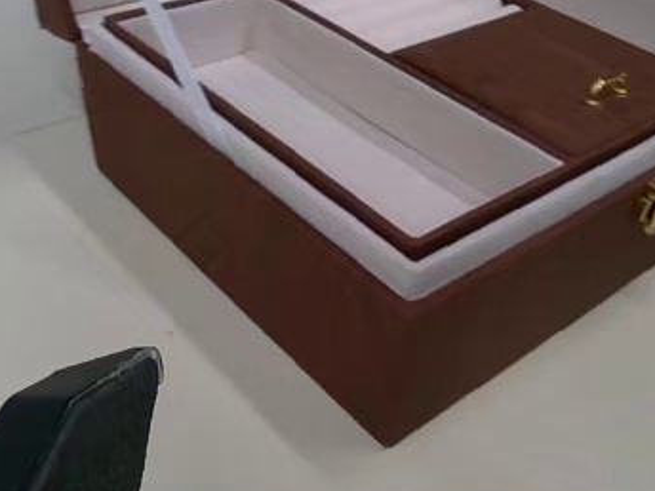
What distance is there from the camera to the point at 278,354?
0.226 metres

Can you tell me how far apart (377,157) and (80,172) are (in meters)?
0.126

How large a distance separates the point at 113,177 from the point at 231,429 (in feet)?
0.409

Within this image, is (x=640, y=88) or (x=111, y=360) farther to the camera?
(x=640, y=88)

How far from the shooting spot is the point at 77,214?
279 mm

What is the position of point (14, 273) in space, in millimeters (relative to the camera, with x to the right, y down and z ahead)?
(-104, 9, 252)

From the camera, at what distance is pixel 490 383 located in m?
0.221

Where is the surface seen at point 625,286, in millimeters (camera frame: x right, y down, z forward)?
(103, 14, 254)

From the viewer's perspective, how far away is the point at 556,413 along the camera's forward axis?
0.698 ft

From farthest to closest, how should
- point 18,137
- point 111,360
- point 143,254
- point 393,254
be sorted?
point 18,137
point 143,254
point 393,254
point 111,360

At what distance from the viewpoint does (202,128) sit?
21.9cm

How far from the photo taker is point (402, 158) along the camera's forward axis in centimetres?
24.2

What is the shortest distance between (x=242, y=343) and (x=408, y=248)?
0.076 meters

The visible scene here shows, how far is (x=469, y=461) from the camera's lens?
19.8 cm

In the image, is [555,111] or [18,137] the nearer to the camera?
[555,111]

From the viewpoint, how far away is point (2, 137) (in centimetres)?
31.9

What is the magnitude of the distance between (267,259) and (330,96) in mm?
87

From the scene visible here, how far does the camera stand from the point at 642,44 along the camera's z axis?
1.089ft

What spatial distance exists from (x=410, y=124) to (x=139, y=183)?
97 mm

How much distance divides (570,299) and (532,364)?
0.91 inches

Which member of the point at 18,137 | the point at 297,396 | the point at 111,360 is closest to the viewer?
the point at 111,360

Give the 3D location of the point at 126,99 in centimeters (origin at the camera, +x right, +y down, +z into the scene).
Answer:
(-6.6, -4.7, 25.2)

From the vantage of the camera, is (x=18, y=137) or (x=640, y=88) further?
(x=18, y=137)
